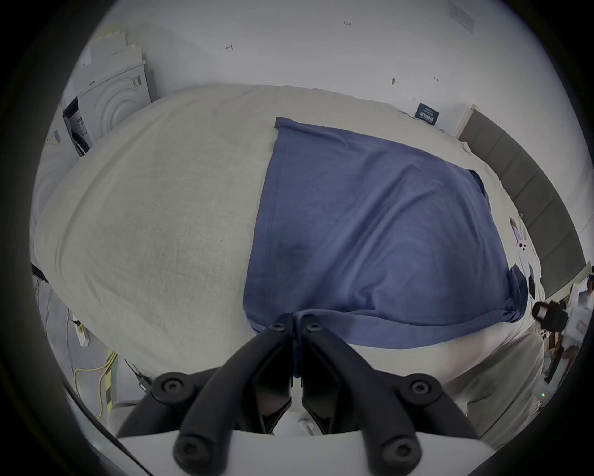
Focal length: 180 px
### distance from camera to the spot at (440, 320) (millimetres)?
161 millimetres.

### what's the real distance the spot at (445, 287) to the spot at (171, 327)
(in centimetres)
34.3 centimetres.

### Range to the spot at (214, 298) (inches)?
6.1 inches.

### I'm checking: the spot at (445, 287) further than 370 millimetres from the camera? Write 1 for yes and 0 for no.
0

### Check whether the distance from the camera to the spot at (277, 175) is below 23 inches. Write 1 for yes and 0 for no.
1

